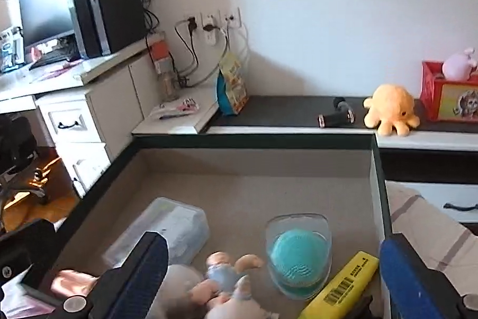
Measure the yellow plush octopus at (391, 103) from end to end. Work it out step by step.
Real size ≈ 17.0 cm
Opposite edges: (391, 83), (391, 135)
Size in pixels = 135 − 83 = 52 px
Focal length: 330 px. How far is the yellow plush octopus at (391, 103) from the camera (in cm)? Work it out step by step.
Distance = focal length × real size / size in pixels = 330 × 17.0 / 52 = 107.9 cm
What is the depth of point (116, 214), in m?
0.32
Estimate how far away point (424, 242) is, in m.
0.26
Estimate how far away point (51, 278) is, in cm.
22.1
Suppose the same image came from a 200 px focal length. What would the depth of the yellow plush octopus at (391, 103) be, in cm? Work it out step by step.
Distance = focal length × real size / size in pixels = 200 × 17.0 / 52 = 65.4 cm
